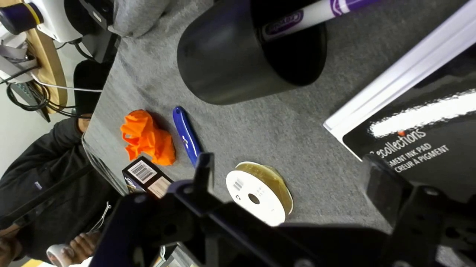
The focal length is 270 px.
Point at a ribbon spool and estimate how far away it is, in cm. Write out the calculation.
Position in the image: (258, 191)
Opposite edges: (235, 170), (290, 212)
Size in pixels = √((290 − 235)² + (212 − 170)²) = 69 px
True size ≈ 9.5 cm
Depth = focal length × true size ÷ size in pixels = 270 × 9.5 ÷ 69 = 37.2 cm
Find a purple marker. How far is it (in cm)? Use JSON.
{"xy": [305, 20], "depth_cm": 20.0}
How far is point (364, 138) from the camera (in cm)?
23.3
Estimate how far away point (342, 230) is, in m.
0.094
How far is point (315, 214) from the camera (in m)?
0.359
